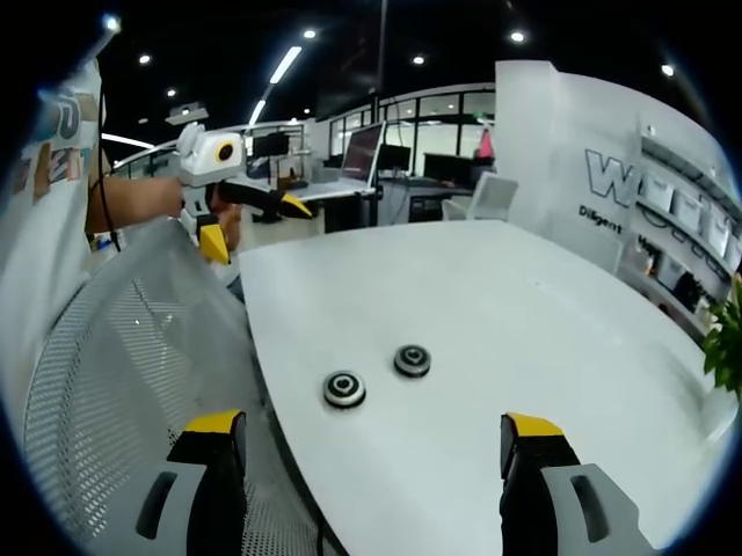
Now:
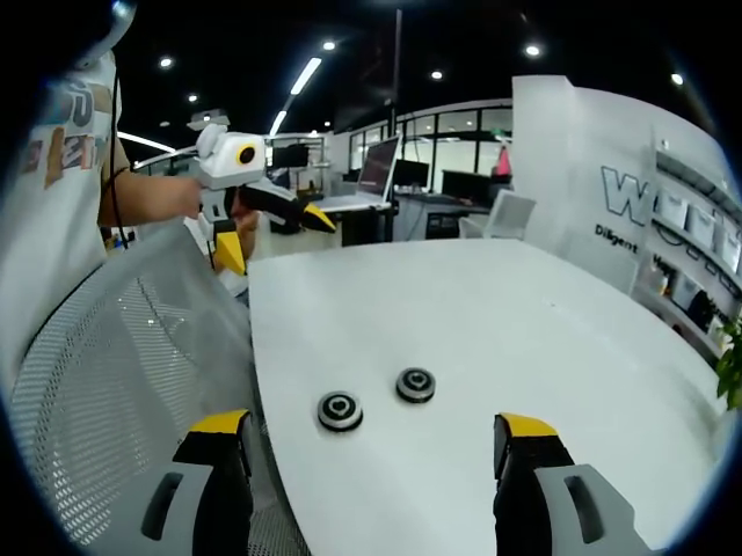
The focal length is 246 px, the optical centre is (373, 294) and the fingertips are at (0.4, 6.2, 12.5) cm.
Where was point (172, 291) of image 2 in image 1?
[162, 289]
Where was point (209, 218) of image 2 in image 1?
[192, 213]
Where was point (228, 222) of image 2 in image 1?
[210, 216]
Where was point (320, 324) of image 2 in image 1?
[314, 309]
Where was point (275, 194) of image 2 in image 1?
[252, 187]
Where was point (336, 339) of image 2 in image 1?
[332, 322]
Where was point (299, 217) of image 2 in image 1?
[277, 207]
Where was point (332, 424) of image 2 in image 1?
[337, 402]
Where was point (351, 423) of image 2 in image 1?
[355, 400]
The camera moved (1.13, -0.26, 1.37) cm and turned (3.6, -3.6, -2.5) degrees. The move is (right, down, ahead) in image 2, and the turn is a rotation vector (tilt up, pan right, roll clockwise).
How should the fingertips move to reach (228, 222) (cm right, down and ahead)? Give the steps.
Same point in image 1: (210, 216)
Lens distortion: too large to triangulate
Depth ≈ 22.5 cm
Right of the camera ≈ -15.7 cm
Down from the camera ≈ -7.8 cm
Offset = (right, down, depth) - fingertips = (-15.7, -7.8, 22.5) - (0.4, 6.2, 12.5) = (-16.1, -14.0, 10.0) cm
Between the fingers? no
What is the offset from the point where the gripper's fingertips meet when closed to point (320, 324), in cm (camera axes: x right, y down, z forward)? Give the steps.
Same point in image 1: (314, 309)
Lens distortion: small
With the camera's turn undone = (314, 309) rotated by (-3.6, 3.6, 2.5) degrees = (329, 322)
Disparity in x = 329 - 320 = 9 px, too small to triangulate
Depth ≈ 35.8 cm
Right of the camera ≈ -8.0 cm
Down from the camera ≈ 4.5 cm
Offset = (right, down, depth) - fingertips = (-8.0, 4.5, 35.8) - (0.4, 6.2, 12.5) = (-8.4, -1.7, 23.3) cm
Between the fingers? no
